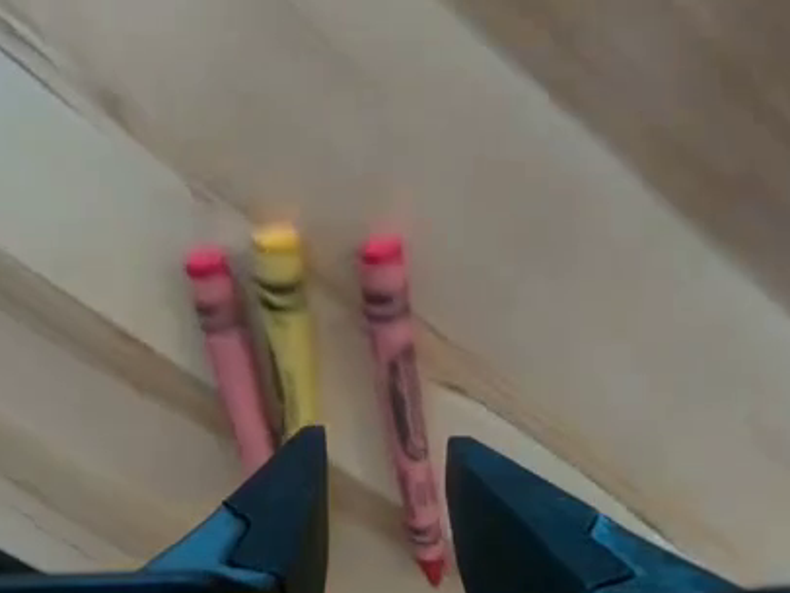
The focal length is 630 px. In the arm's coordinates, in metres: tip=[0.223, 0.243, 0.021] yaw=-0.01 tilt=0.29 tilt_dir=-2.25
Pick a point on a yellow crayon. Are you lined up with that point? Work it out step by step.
Yellow crayon: at (277, 242)
Spot straight below the gripper: (415, 376)
Gap right in the image ≈ -0.027 m
Gap up in the image ≈ 0.029 m
Image right, in the arm's axes = (cos(yaw), sin(yaw)) = (cos(-0.01), sin(-0.01)) = (1.000, -0.010)
Image up, in the arm's axes = (-sin(yaw), cos(yaw)) = (0.010, 1.000)
Move = gap right × image right + gap up × image up = -0.027 × (1.000, -0.010) + 0.029 × (0.010, 1.000) = (-0.027, 0.029) m
New position = tip + move = (0.223, 0.243) + (-0.027, 0.029) = (0.196, 0.272) m
Distance to move = √((-0.027)² + 0.029²) = 0.040 m
Lined up (within 0.02 m)? 0.040 ≥ 0.02, so no
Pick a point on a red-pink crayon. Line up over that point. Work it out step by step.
Red-pink crayon: at (384, 275)
Spot straight below the gripper: (415, 376)
Gap right in the image ≈ -0.007 m
Gap up in the image ≈ 0.023 m
Image right, in the arm's axes = (cos(yaw), sin(yaw)) = (cos(-0.01), sin(-0.01)) = (1.000, -0.010)
Image up, in the arm's axes = (-sin(yaw), cos(yaw)) = (0.010, 1.000)
Move = gap right × image right + gap up × image up = -0.007 × (1.000, -0.010) + 0.023 × (0.010, 1.000) = (-0.007, 0.023) m
New position = tip + move = (0.223, 0.243) + (-0.007, 0.023) = (0.216, 0.266) m
Distance to move = √((-0.007)² + 0.023²) = 0.024 m
Already lined up (within 0.02 m)? 0.024 ≥ 0.02, so no
